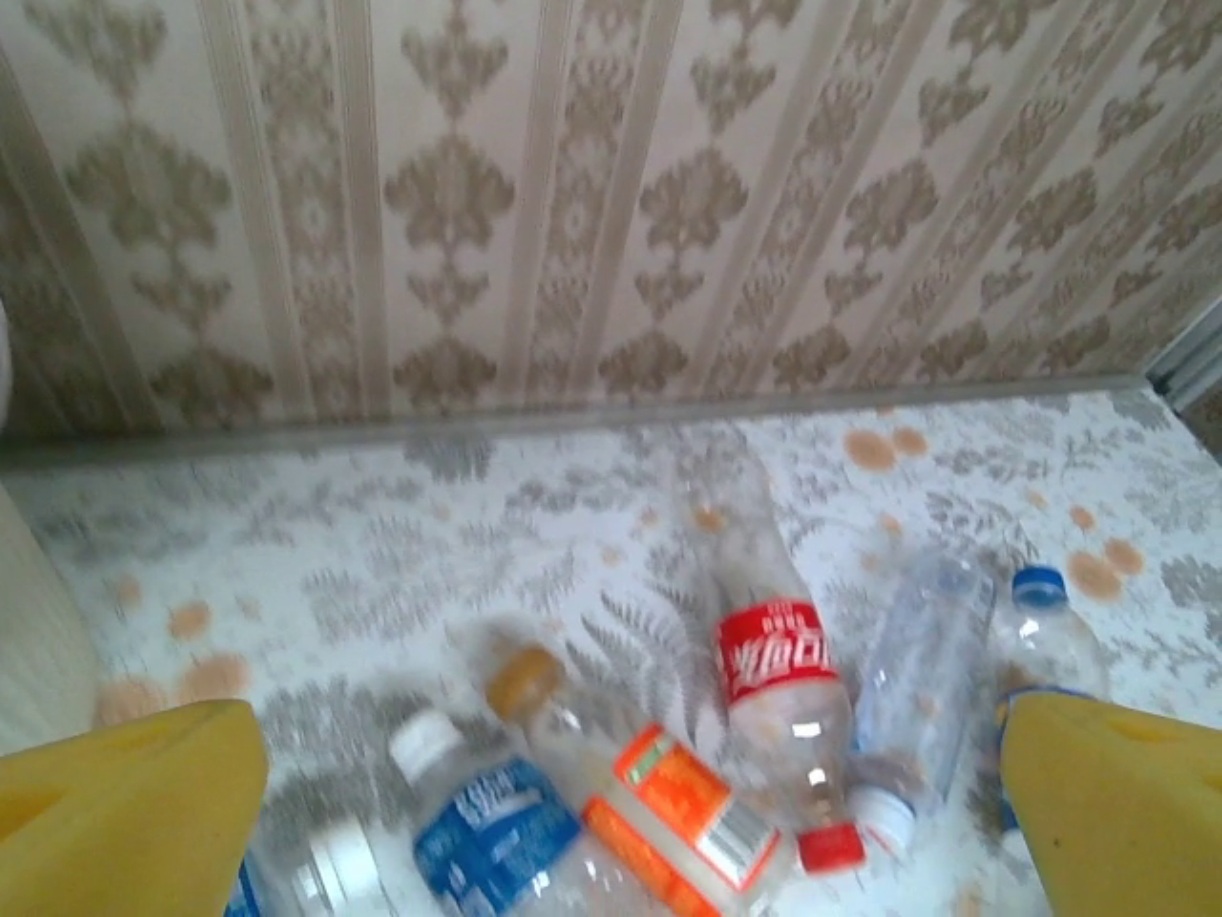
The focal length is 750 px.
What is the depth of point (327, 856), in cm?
29.9
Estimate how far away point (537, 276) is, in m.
0.454
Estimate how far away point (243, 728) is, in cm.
9.0
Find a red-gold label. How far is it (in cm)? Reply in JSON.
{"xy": [774, 640], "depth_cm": 38.3}
